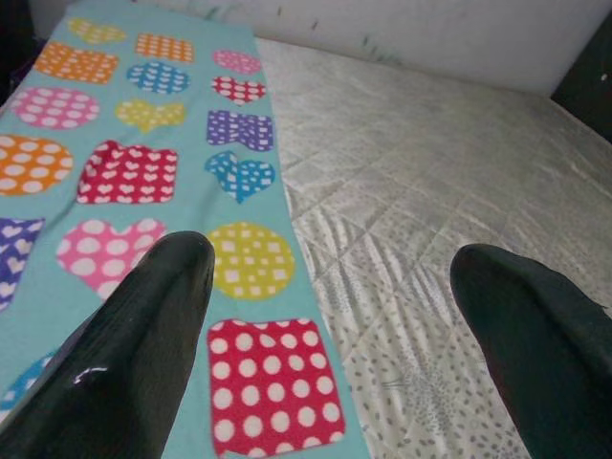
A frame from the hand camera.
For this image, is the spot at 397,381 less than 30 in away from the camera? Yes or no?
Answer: Yes.
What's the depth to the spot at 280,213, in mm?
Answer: Approx. 621 mm.
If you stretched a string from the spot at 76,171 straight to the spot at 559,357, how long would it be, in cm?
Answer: Approx. 64.0 cm.
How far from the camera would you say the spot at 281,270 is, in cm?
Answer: Approx. 53.4 cm.
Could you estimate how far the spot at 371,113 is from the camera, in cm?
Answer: Approx. 101.5 cm.
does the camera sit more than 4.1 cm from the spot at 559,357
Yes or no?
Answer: Yes.
